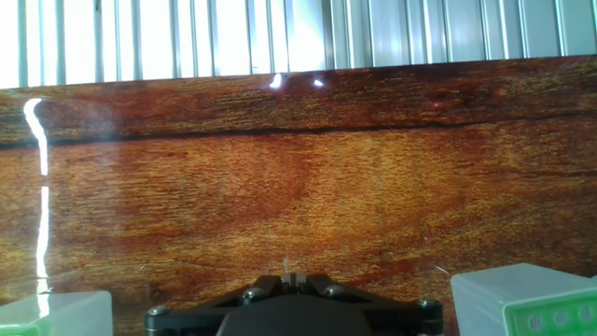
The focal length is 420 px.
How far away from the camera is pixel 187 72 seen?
439 mm

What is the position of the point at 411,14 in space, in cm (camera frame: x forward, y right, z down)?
(44.1, 11.5, -15.6)

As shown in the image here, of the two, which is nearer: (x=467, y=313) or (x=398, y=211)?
(x=467, y=313)

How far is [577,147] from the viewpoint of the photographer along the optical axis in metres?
0.429

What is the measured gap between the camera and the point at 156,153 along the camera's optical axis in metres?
0.431

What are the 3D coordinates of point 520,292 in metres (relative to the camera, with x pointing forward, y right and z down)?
(0.314, 0.162, 0.095)

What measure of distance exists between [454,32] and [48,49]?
42.3cm

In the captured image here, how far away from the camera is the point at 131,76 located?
43.8 cm

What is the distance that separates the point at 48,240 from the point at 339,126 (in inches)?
12.40

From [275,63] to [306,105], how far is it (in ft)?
0.180

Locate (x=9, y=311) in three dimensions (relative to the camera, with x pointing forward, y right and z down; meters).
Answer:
(0.341, -0.236, 0.119)

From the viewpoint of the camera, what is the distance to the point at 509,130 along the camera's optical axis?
1.413 ft

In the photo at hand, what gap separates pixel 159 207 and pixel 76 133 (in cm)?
11.4

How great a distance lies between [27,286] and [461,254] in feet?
1.425

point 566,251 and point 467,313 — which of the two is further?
point 566,251

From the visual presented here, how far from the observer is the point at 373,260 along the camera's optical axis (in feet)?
1.386

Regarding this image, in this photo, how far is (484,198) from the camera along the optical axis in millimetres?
426

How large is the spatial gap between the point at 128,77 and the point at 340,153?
0.763 ft

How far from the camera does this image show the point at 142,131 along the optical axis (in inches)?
17.01

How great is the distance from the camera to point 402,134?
43.1cm
